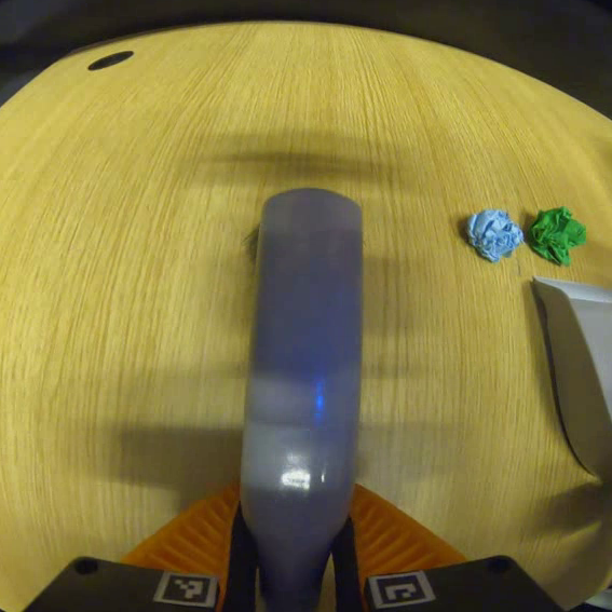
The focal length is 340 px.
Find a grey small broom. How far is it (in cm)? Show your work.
Pixel: (302, 347)
Edges: (241, 453), (356, 460)
Span in the image = √((356 − 241)² + (460 − 453)²) = 115 px
Actual span ≈ 3.5 cm
Distance from the camera = focal length × actual span / span in the image = 340 × 3.5 / 115 = 10.3 cm
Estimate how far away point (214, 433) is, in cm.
14.3
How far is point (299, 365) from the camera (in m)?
0.10
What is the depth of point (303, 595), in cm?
9.3
